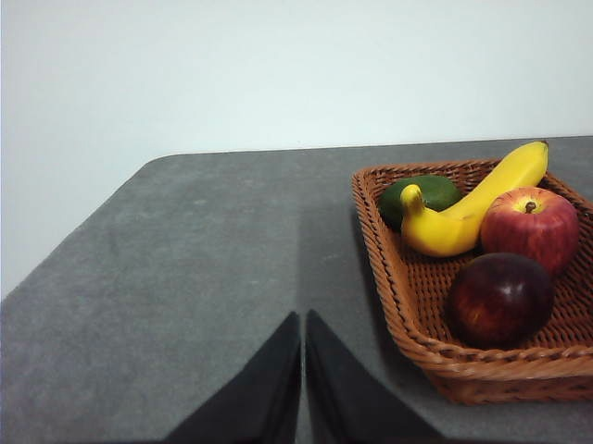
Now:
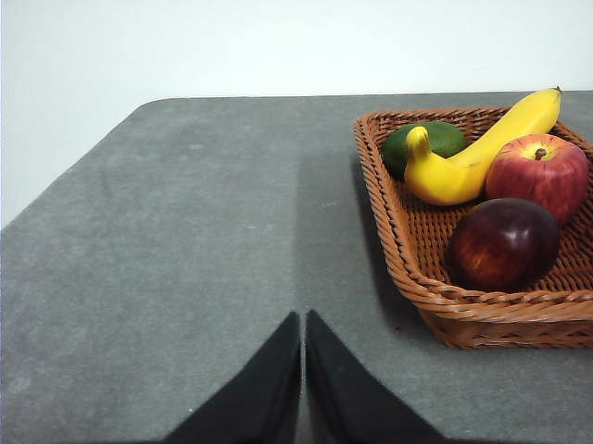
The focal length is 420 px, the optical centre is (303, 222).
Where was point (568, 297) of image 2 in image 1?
[563, 353]
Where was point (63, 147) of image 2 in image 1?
[72, 203]
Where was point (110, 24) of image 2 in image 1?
[120, 88]
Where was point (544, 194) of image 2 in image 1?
[537, 246]
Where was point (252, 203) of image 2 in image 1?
[255, 257]
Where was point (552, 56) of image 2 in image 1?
[540, 106]
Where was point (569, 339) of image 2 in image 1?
[570, 393]
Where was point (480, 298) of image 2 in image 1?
[478, 356]
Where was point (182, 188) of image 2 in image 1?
[187, 244]
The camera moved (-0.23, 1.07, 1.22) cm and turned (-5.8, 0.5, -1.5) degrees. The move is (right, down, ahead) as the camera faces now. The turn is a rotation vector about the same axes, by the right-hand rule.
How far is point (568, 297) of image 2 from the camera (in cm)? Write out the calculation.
In image 1: (563, 353)
Lens distortion: small
Without the rotation = (563, 353) rotated by (5.8, -0.5, 1.5) degrees = (548, 314)
Disparity in x = 548 − 568 = -20 px
Pixels from centre = 548 − 303 = 245 px
Depth = (focal length × move right − pixels from centre × move ahead) ÷ disparity = (420 × (-0.23) − 245 × 1.22) ÷ (-20) = (-96.6 − 298.9) ÷ (-20) = -395.5 ÷ (-20) = 19.8 cm
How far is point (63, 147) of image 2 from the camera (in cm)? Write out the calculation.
In image 1: (72, 203)
Lens distortion: small
Without the rotation = (72, 203) rotated by (5.8, -0.5, 1.5) degrees = (66, 154)
Disparity in y = 154 − 147 = 7 px, too small to triangulate
Depth ≈ 74.4 cm
